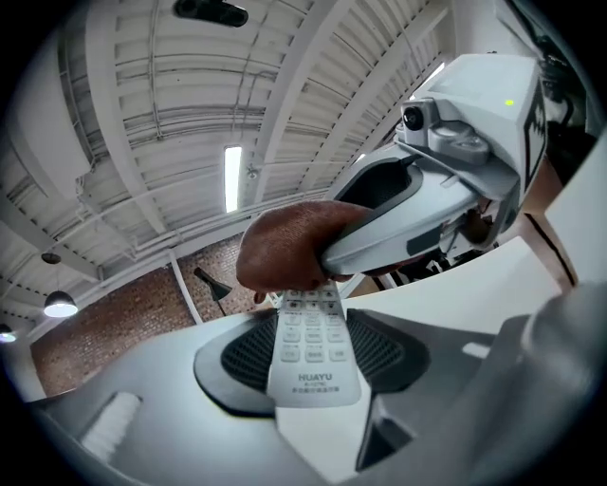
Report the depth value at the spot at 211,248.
~102.5 in.
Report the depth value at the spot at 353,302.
~19.2 in.
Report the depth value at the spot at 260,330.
~2.8 in.
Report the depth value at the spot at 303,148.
~105.3 in.
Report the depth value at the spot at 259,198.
~112.5 in.
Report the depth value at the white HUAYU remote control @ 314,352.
~2.7 in.
